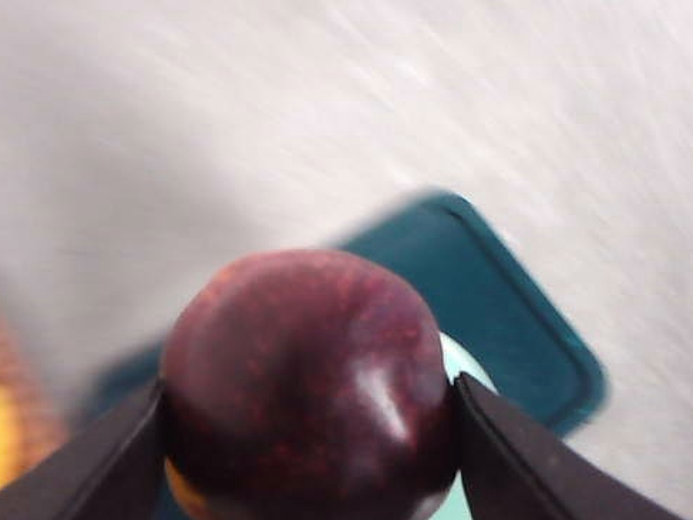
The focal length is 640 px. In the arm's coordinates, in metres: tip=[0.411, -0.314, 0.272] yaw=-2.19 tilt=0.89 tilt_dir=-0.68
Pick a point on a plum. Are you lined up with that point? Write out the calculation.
Plum: pixel (306, 406)
Where the gripper would land if lowered straight down: (319, 394)
Gap right in the picture ≈ -0.004 m
Gap up in the picture ≈ -0.009 m
Picture right, in the arm's axes = (cos(yaw), sin(yaw)) = (cos(-2.19), sin(-2.19)) = (-0.580, -0.814)
Picture up, in the arm's axes = (-sin(yaw), cos(yaw)) = (0.814, -0.580)
Move = gap right × picture right + gap up × picture up = -0.004 × (-0.580, -0.814) + (-0.009) × (0.814, -0.580) = (-0.005, 0.008) m
Goal = tip + move = (0.411, -0.314) + (-0.005, 0.008) = (0.406, -0.306) m
Distance to move = √((-0.005)² + 0.008²) = 0.009 m
Lined up (within 0.02 m)? 0.009 < 0.02, so yes
